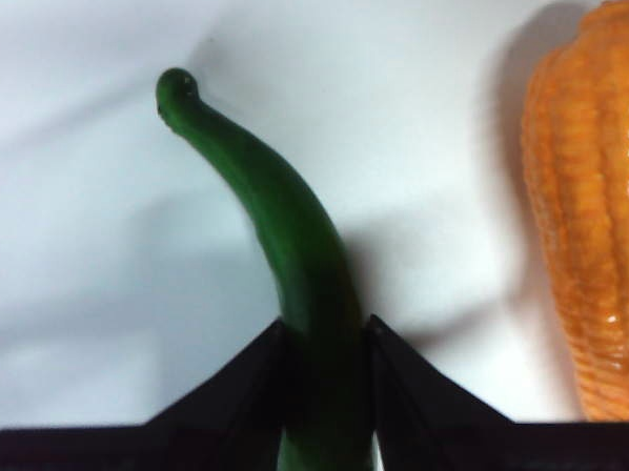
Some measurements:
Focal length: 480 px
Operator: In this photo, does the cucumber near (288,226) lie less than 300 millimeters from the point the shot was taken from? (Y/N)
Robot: Y
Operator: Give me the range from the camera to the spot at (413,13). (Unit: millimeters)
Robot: About 139 millimeters from the camera.
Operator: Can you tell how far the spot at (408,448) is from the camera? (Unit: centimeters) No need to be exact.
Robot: 9 centimeters from the camera.
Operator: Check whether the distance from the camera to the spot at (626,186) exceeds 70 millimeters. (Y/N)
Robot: Y
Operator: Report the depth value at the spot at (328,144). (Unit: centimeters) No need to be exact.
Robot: Around 14 centimeters.
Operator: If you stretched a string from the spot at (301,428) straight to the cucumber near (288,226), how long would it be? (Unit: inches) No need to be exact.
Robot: I get 2 inches.
